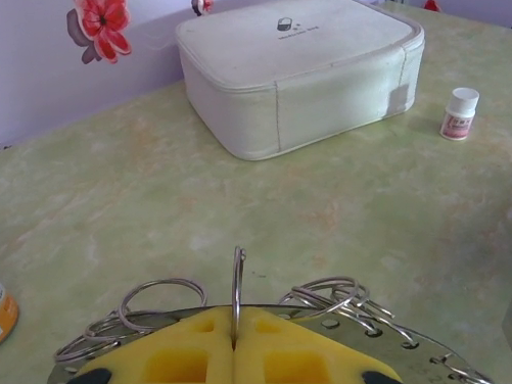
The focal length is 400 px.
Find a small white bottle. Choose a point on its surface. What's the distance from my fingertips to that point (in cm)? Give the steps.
Where the fingertips would meet: at (234, 303), depth ≈ 9.5 cm
Small white bottle: at (460, 109), depth ≈ 41.3 cm
Forward = object depth − fingertip depth = 41.3 − 9.5 = 31.8 cm
Right of the fingertips ≈ 23.7 cm
Down from the fingertips ≈ -10.1 cm
Distance = √(forward² + right² + down²) = √(31.8² + 23.7² + (-10.1)²) = 40.9 cm
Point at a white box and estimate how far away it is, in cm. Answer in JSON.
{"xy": [289, 72], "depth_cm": 40.6}
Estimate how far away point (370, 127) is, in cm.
47.1
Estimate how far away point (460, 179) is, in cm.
38.9
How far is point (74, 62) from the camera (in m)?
0.550
